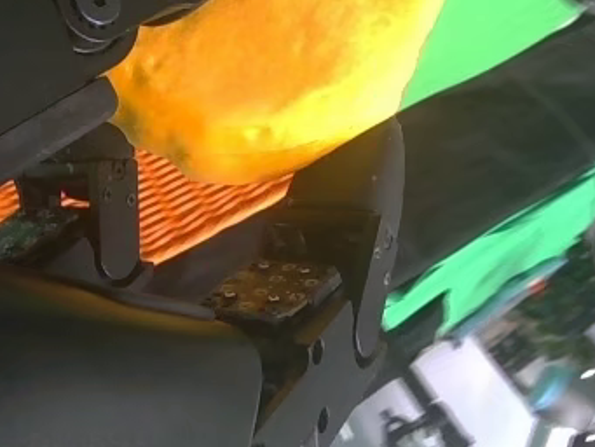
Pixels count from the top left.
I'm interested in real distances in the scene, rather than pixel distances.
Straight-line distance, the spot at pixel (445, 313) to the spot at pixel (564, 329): 111.4 inches.
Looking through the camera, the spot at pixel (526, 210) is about 38.6 inches away.
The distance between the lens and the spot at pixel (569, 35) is 42.6 inches.
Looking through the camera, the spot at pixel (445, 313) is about 47.2 inches away.
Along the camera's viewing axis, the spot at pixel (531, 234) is 45.7 inches out.
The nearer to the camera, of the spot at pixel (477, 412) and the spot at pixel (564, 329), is the spot at pixel (477, 412).
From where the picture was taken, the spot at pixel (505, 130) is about 40.0 inches away.
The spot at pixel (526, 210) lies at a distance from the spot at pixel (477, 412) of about 39.3 inches.
